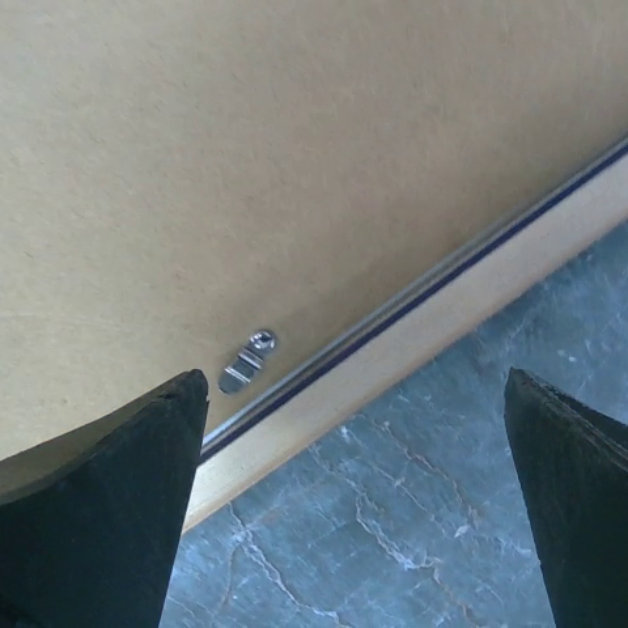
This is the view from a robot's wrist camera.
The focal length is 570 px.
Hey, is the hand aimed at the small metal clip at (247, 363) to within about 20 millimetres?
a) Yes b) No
b)
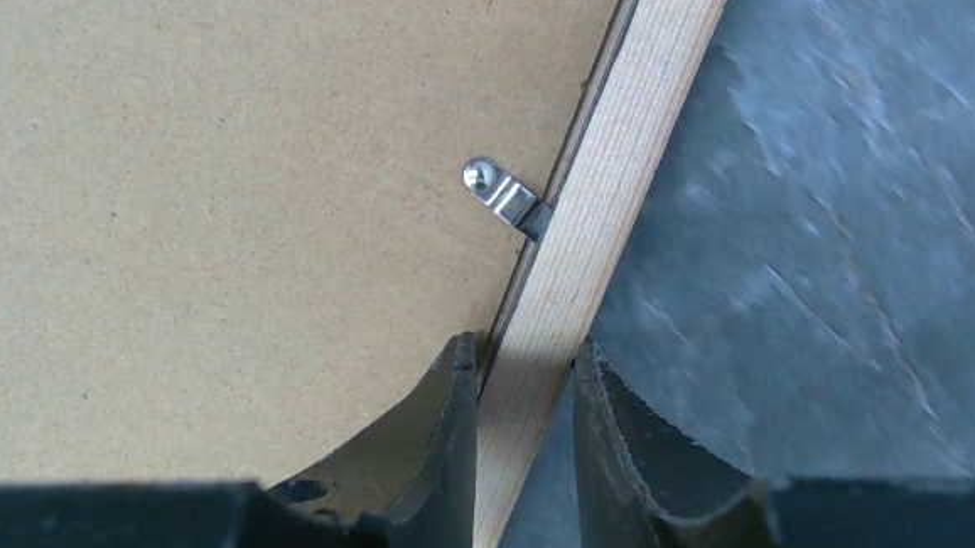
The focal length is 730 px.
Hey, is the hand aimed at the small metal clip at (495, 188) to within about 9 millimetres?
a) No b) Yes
a)
